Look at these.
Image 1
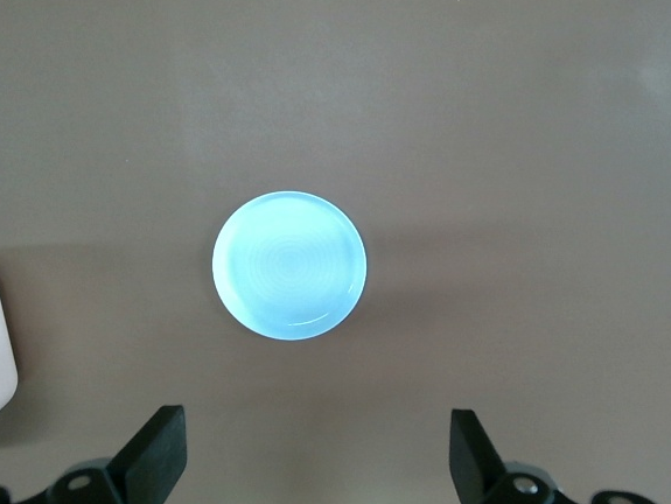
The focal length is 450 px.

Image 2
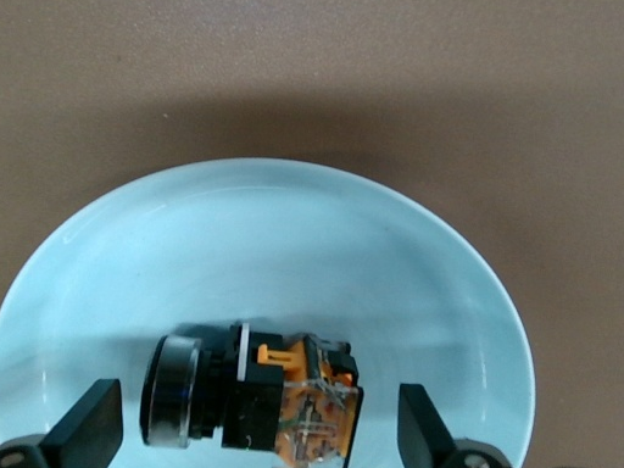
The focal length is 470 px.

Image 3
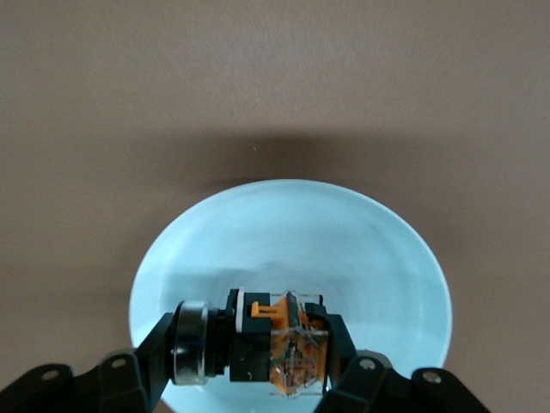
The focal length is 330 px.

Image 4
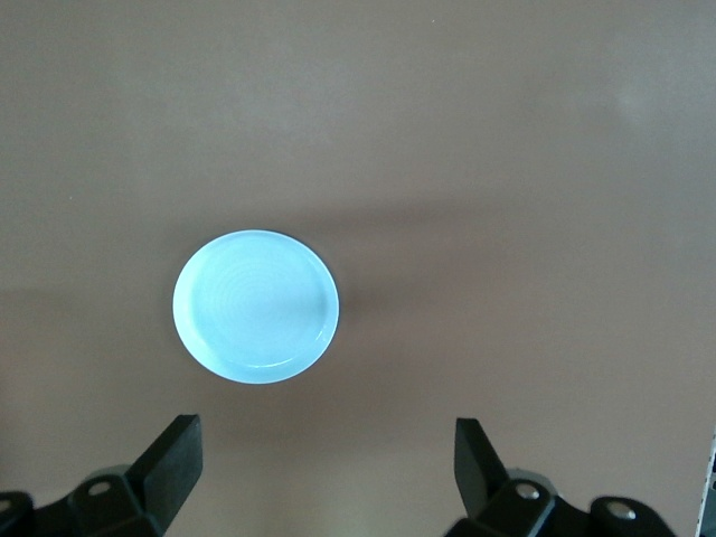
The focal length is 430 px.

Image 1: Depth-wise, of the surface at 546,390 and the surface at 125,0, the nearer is the surface at 125,0.
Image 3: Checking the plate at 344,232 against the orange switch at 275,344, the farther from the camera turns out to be the plate.
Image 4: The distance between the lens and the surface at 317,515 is 59.4 centimetres.
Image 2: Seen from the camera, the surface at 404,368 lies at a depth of 17.8 centimetres.
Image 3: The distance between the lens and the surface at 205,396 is 22.1 centimetres.
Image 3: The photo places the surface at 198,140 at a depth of 18.0 centimetres.
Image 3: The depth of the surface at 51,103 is 17.6 centimetres.
